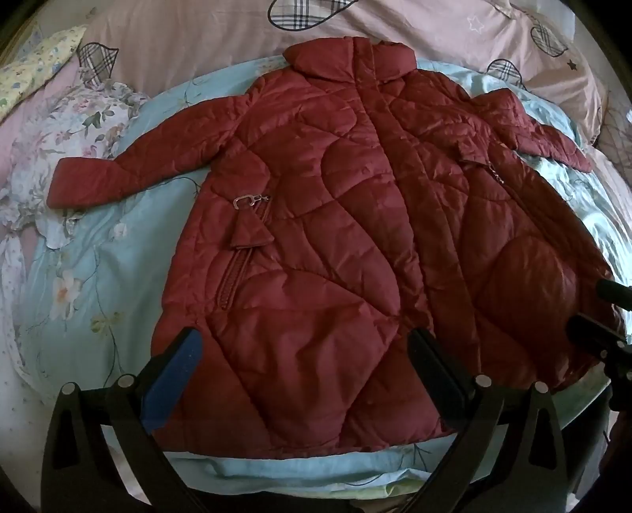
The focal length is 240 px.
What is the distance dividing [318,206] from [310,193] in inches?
0.75

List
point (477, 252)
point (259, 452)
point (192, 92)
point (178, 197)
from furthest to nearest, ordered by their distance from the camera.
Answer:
point (192, 92) → point (178, 197) → point (477, 252) → point (259, 452)

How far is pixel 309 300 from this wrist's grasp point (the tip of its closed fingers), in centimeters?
5.6

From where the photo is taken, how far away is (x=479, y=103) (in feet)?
0.907

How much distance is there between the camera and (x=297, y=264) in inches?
8.06

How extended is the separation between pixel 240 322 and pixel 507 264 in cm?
22.8

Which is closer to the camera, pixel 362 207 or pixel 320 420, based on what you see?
pixel 320 420

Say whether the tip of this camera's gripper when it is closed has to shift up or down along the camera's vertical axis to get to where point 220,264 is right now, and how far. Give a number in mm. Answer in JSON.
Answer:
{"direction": "up", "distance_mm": 29}

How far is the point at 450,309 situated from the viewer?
16.2cm

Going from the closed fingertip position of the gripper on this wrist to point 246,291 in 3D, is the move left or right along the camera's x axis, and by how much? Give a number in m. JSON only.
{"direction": "left", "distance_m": 0.046}

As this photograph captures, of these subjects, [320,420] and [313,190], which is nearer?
[320,420]

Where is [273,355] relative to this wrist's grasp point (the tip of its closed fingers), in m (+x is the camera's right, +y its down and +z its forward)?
(-0.021, 0.031, 0.025)

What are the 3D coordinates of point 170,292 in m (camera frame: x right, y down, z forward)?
(-0.110, 0.028, 0.179)

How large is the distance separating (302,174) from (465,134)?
0.249 metres

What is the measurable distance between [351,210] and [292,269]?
7.8 centimetres

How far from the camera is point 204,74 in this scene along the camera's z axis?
0.429 m

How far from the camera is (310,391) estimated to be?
0.143 m

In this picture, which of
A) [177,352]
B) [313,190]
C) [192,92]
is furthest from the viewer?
[192,92]

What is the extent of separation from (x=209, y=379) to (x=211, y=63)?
62.2 cm

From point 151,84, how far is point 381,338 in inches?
28.58

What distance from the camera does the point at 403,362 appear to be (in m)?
0.157

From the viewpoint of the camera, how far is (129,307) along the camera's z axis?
22.9 cm

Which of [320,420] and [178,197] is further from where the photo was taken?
[178,197]

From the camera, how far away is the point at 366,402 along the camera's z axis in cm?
14.5

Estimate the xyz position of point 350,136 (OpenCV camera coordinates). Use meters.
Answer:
(0.058, -0.153, 0.276)

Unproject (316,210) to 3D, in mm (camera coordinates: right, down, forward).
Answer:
(12, -46, 226)

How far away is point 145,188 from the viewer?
1.000ft
